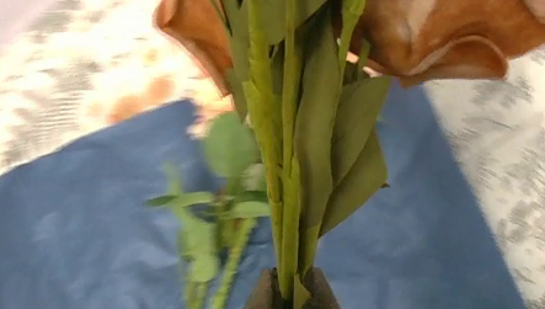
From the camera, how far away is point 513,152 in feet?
1.054

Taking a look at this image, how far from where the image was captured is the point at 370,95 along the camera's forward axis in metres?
0.116

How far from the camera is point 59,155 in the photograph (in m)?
0.441

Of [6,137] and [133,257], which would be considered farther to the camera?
[6,137]

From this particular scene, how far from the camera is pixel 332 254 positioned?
35.3 cm

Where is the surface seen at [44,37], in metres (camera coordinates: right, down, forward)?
(-0.241, -0.122, 0.591)

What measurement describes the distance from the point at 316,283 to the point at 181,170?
0.314 meters

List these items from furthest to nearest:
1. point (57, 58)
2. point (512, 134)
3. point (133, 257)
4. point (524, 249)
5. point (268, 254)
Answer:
point (57, 58), point (133, 257), point (268, 254), point (512, 134), point (524, 249)

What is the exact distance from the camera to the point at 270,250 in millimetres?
376

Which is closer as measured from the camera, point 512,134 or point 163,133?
point 512,134

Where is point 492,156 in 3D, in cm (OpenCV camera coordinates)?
(13.7, 0.2, 32.6)

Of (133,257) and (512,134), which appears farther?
(133,257)

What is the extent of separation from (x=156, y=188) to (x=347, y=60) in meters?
0.330

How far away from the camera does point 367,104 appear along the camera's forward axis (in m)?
0.117

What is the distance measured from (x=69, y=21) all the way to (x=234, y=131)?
12.51 inches

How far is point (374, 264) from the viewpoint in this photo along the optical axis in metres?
0.338

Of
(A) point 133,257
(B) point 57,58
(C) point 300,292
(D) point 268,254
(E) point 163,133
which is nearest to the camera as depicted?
(C) point 300,292

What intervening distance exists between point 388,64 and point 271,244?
0.278 metres

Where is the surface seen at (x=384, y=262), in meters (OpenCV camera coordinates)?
(0.072, 0.070, 0.335)

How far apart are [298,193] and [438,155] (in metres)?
0.247

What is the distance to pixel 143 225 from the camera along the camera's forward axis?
16.26 inches

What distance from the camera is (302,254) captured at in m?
0.125

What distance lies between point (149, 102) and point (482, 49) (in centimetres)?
40.1
